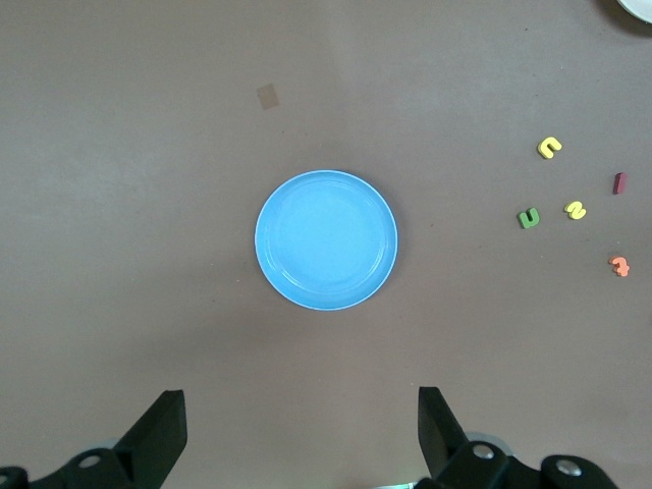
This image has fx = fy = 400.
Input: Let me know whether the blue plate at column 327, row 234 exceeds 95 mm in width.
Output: Yes
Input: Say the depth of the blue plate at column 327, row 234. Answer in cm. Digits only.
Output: 56.5
